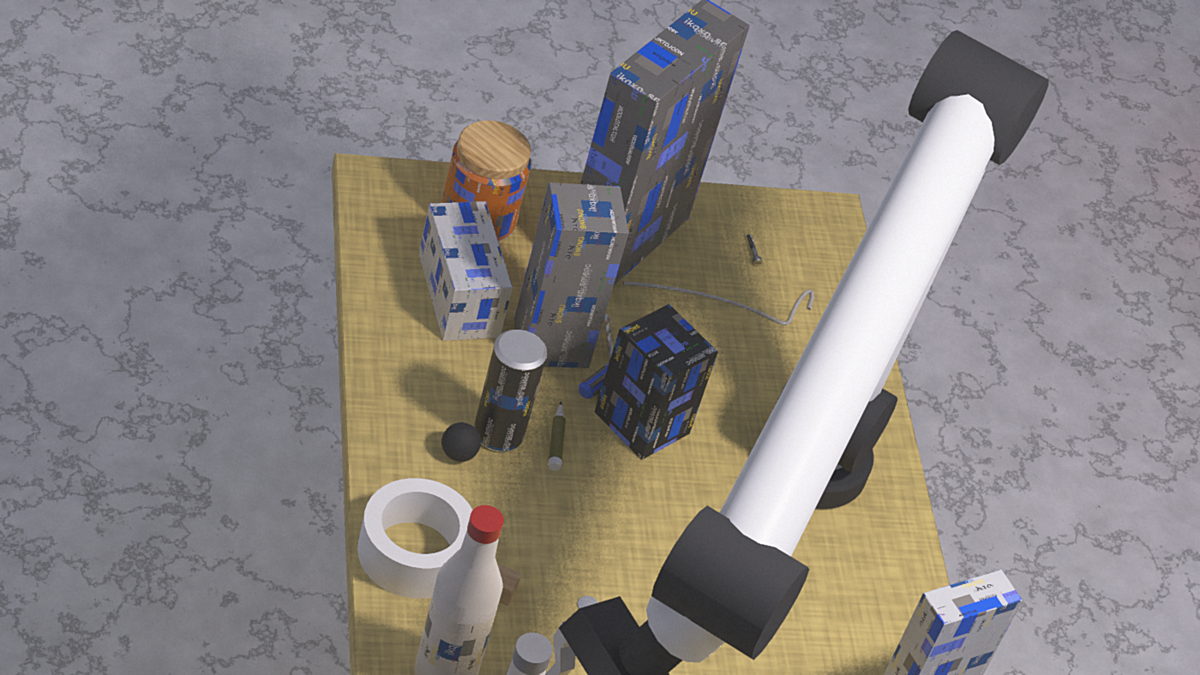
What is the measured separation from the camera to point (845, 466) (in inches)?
101.33

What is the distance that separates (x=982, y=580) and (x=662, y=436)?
0.405 m

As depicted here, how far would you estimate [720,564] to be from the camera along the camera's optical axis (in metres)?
2.065

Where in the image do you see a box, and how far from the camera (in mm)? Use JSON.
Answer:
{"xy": [655, 381], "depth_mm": 2548}

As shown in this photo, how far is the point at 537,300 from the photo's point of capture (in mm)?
2603

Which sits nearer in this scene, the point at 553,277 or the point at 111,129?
the point at 553,277

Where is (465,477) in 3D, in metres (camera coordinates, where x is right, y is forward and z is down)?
(-0.135, 2.559, 0.141)

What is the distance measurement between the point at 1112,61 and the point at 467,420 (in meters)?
2.029

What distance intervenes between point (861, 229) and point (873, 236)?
67.4cm

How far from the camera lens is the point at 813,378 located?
7.122 feet

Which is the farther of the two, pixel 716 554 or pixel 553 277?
pixel 553 277

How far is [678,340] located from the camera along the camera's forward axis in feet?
8.413

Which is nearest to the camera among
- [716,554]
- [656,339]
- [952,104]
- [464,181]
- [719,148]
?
[716,554]

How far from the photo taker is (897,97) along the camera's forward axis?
411.3 centimetres

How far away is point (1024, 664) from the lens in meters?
3.369

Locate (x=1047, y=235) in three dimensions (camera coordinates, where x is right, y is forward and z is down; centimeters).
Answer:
(69.5, 395.7, -15.8)

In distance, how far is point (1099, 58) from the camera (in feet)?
14.070

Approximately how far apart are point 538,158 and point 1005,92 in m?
1.595
